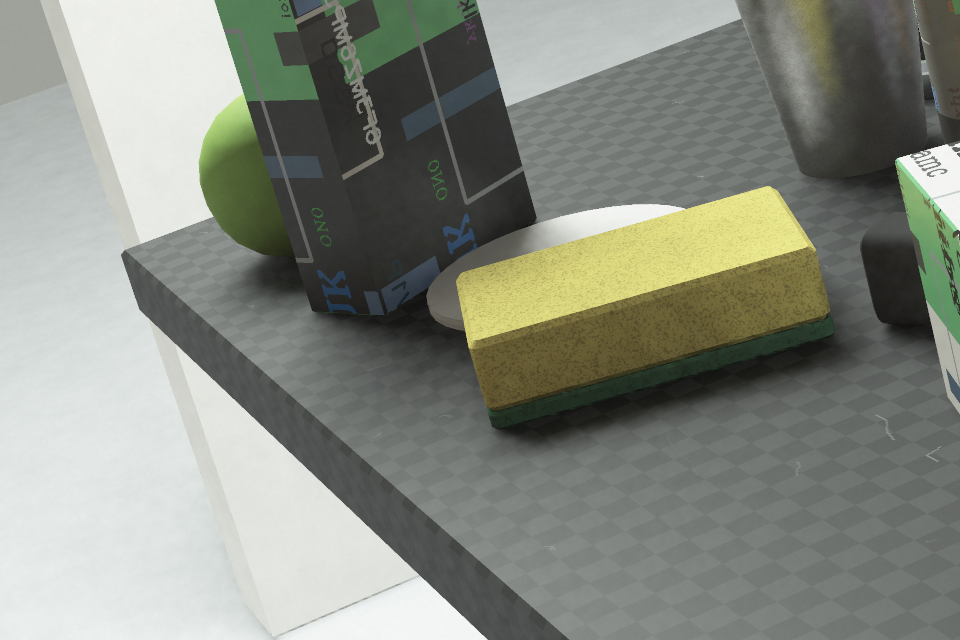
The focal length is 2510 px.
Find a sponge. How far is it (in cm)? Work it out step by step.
Pixel: (642, 306)
Edge pixels: (470, 353), (816, 256)
Size in pixels = √((816 - 470)² + (353 - 256)²) = 359 px
Actual size ≈ 11.0 cm
Distance from the camera = focal length × actual size / size in pixels = 2510 × 11.0 / 359 = 76.9 cm
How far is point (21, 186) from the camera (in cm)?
451.1
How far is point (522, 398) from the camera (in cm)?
77.4
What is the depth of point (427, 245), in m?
0.920
